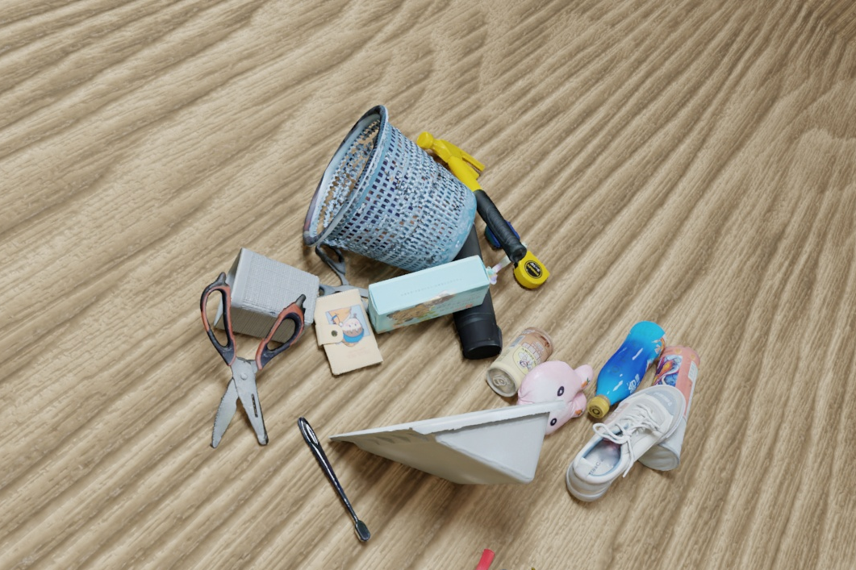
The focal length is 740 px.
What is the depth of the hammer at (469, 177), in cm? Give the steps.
Edge pixels: (426, 132), (521, 258)
Real size across the view ≈ 26.1 cm
Size in pixels = sqrt((521 - 426)^2 + (258 - 132)^2) = 158 px
Distance from the camera = focal length * real size / size in pixels = 740 * 26.1 / 158 = 122.2 cm
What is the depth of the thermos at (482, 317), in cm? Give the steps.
Edge pixels: (469, 233), (497, 355)
Real size across the view ≈ 19.9 cm
Size in pixels = sqrt((497 - 469)^2 + (355 - 233)^2) = 125 px
Distance from the camera = focal length * real size / size in pixels = 740 * 19.9 / 125 = 117.8 cm
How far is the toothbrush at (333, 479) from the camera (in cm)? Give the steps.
Edge pixels: (299, 417), (367, 541)
Real size across the view ≈ 18.3 cm
Size in pixels = sqrt((367 - 299)^2 + (541 - 417)^2) = 141 px
Distance from the camera = focal length * real size / size in pixels = 740 * 18.3 / 141 = 96.0 cm
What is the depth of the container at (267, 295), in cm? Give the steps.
Edge pixels: (259, 253), (259, 338)
Real size across the view ≈ 11.4 cm
Size in pixels = 338 - 253 = 85 px
Distance from the camera = focal length * real size / size in pixels = 740 * 11.4 / 85 = 99.2 cm
